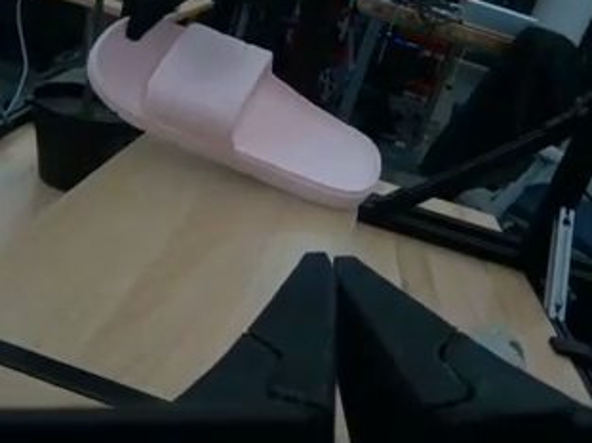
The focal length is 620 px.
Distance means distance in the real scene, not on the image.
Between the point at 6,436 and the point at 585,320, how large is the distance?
3.262ft

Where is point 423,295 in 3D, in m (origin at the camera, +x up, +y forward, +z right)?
(-0.088, 0.753, 0.152)

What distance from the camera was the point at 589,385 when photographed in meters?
0.694

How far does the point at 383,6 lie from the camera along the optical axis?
2532 mm

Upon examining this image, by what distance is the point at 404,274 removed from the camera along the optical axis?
78.8 centimetres

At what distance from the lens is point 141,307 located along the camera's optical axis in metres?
0.326

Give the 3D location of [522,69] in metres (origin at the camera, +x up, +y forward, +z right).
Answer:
(0.558, 2.244, 0.826)

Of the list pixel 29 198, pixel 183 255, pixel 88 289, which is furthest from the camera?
pixel 29 198

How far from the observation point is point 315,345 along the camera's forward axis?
73mm

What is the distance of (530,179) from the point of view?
265.5 centimetres

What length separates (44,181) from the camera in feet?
2.335

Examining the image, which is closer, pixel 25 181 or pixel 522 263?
pixel 25 181

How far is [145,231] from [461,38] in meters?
2.449

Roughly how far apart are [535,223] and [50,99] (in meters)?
0.671

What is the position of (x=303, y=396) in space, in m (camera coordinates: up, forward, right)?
(-0.017, 0.062, 0.001)

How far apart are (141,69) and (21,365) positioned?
33.7 centimetres

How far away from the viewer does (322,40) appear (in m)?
0.719

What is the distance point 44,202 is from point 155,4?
31.4 cm

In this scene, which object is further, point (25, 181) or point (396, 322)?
point (25, 181)

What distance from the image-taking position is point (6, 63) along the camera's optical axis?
273.7 cm

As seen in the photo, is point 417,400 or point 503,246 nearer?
point 417,400

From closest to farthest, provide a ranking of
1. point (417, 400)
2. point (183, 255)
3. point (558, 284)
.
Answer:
point (417, 400)
point (183, 255)
point (558, 284)

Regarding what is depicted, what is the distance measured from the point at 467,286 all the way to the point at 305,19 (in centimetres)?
39.8
